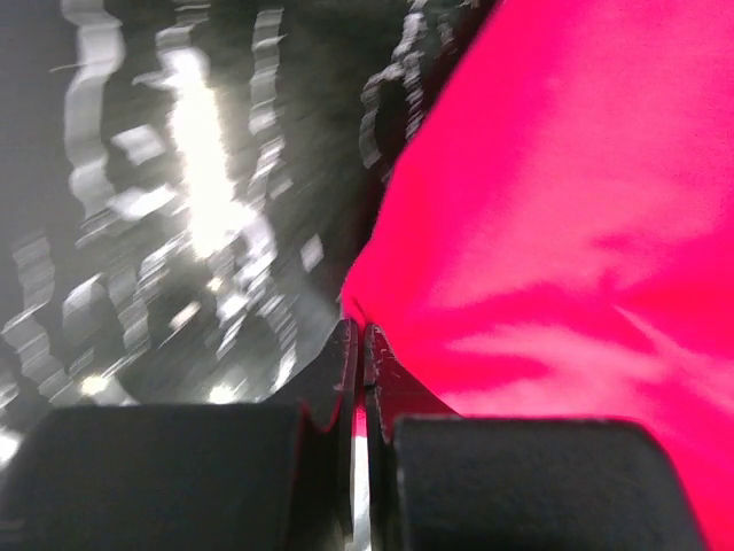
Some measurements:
Input: What's farther from the viewpoint: point [301, 359] or point [639, 270]?
Output: point [301, 359]
Input: Which is nearest the camera out of point [187, 328] and point [710, 91]?
Output: point [710, 91]
Input: Depth reading at point [510, 54]?
Output: 5.7 in
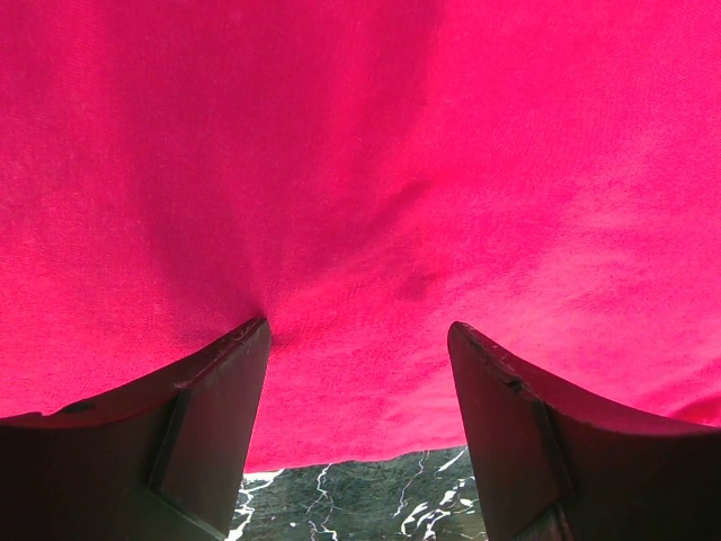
Input: What's farther from the viewpoint: point [79, 204] or point [453, 312]?
Output: point [453, 312]
Input: Which is nearest the camera out of point [310, 415] and point [157, 30]?
Output: point [157, 30]
Input: Depth reading at point [306, 369]?
Output: 6.6 in
